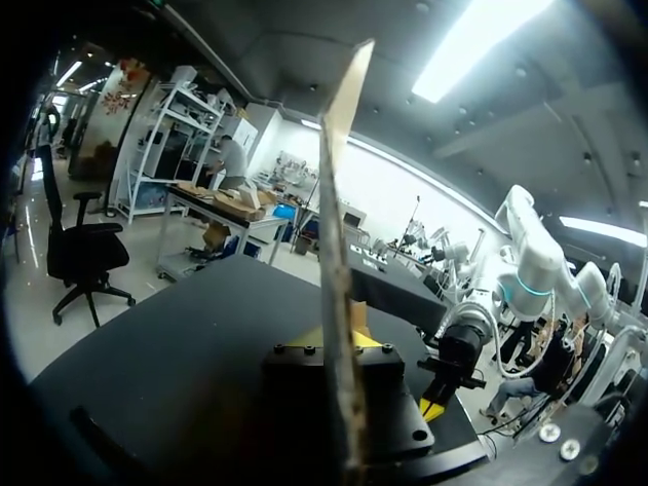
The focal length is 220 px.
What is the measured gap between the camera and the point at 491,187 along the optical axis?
4.037 metres

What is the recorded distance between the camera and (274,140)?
4.458 m

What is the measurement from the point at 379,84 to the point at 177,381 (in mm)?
3869

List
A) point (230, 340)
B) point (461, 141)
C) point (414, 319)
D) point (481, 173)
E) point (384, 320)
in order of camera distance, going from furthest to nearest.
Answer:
point (481, 173) → point (461, 141) → point (414, 319) → point (384, 320) → point (230, 340)

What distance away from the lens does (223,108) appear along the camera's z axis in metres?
2.590

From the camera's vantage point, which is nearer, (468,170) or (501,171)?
(501,171)

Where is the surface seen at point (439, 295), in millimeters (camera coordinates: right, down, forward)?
(1184, 537, 1955)

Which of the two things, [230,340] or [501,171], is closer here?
[230,340]

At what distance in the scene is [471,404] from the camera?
120.0cm

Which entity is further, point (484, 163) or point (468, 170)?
point (468, 170)

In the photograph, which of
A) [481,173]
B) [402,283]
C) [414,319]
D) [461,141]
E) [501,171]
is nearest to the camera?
[414,319]

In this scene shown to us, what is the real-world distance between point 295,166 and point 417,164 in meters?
2.660

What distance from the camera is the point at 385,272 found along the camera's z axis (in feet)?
4.558

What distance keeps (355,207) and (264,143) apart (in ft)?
7.904

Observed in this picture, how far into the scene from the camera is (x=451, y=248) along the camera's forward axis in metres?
1.332

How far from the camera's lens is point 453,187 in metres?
4.135

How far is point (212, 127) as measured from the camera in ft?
8.460

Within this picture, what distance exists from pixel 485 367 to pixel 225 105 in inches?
212.34

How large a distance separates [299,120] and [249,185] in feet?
12.258

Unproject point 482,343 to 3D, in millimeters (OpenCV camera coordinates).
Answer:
(285, 181, 281)

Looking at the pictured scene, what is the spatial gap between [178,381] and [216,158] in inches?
140.79

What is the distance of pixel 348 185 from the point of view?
4551 millimetres

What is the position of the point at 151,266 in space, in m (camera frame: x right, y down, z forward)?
(-1.503, 0.189, 1.423)
